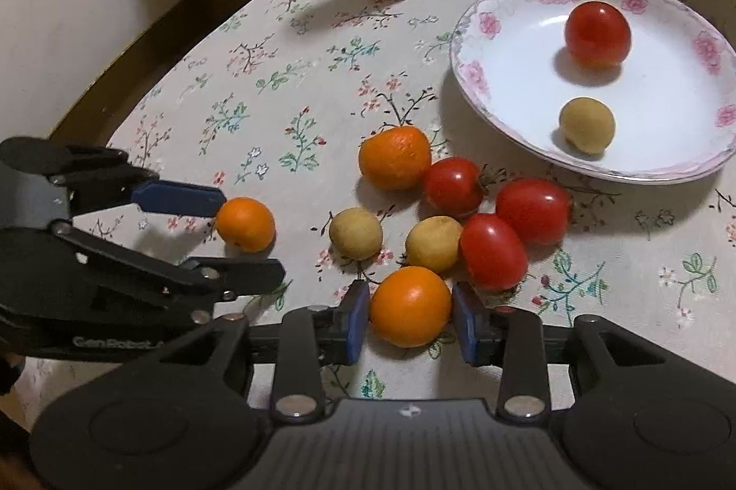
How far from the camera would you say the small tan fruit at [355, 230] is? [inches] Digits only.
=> 6.9
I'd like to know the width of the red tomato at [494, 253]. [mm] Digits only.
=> 24
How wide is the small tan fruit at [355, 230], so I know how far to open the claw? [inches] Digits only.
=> 1.0
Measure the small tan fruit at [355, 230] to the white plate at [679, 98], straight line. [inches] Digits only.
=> 8.0
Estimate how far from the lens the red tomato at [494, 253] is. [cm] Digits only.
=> 15.2
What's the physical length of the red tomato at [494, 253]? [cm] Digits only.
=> 3.4
